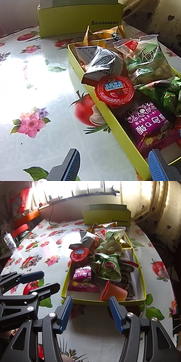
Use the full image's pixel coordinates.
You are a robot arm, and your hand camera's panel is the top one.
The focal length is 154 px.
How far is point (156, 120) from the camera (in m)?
0.167
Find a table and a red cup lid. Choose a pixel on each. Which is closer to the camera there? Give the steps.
Table: at (9, 101), depth ≈ 21.4 cm
Red cup lid: at (115, 90), depth ≈ 18.3 cm
Comparison: 18.3 < 21.4
Closer: red cup lid
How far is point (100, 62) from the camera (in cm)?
20.7
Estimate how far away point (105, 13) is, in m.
0.420
